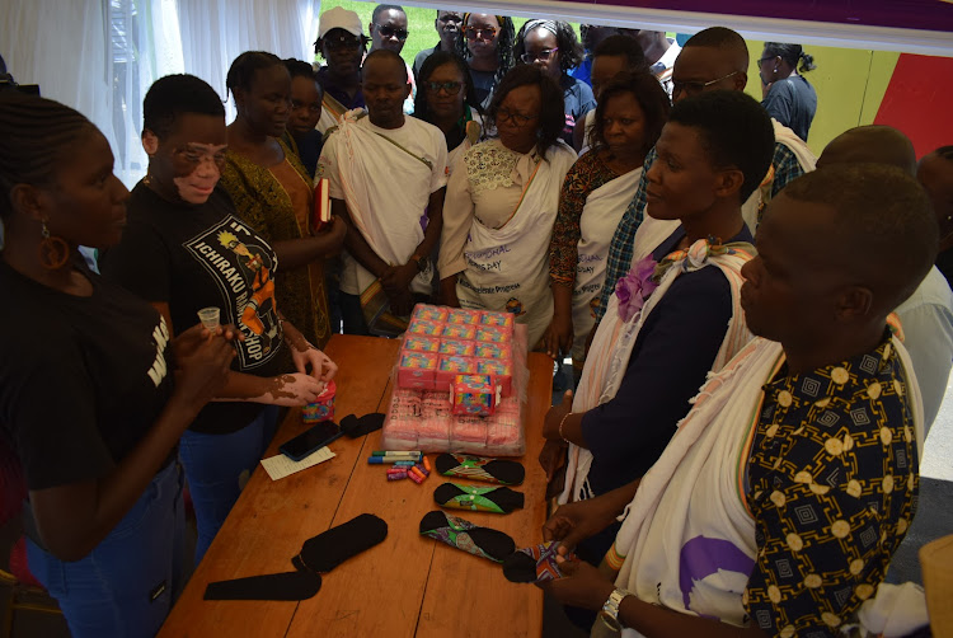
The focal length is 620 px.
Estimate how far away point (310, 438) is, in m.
1.82
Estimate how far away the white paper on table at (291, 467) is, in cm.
175.4
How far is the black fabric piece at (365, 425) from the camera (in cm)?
191.7
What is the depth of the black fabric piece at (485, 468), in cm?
177.5
